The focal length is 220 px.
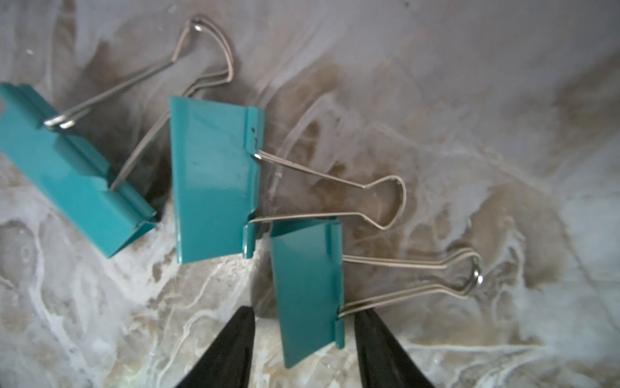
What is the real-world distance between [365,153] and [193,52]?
6.8 cm

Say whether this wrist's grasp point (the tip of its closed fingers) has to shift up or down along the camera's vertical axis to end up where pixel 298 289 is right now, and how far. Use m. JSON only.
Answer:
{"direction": "up", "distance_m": 0.019}

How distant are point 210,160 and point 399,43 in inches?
2.74

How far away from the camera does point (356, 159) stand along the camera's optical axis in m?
0.079

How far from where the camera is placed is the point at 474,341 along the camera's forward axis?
9.4 cm

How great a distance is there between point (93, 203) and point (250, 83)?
0.063 metres

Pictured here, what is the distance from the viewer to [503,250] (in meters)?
0.083

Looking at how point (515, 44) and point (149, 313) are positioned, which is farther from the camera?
point (149, 313)

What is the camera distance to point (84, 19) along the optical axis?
76 mm

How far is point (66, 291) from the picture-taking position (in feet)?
0.351

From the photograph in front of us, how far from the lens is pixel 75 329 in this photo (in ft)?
0.370

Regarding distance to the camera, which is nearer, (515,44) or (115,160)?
(515,44)

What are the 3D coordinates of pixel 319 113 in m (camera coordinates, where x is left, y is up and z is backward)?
(-0.005, 0.026, -0.076)

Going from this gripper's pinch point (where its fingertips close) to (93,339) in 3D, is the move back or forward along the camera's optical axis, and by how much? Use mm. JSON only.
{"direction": "forward", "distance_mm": 18}

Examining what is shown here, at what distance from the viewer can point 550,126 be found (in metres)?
0.071

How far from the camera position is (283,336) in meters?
0.079

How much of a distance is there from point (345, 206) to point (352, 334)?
5.7cm

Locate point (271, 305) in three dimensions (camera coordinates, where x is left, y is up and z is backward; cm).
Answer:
(1.5, -4.8, -9.8)

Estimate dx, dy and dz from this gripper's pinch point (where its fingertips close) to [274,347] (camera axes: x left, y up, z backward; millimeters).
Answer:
(16, -19, -9)

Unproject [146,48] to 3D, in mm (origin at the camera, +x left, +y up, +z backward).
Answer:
(56, 47, -76)

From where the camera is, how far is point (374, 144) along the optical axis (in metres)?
0.077

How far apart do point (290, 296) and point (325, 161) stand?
47mm

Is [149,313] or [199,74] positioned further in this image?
[149,313]

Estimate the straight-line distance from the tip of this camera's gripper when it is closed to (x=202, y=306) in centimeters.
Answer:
4.9
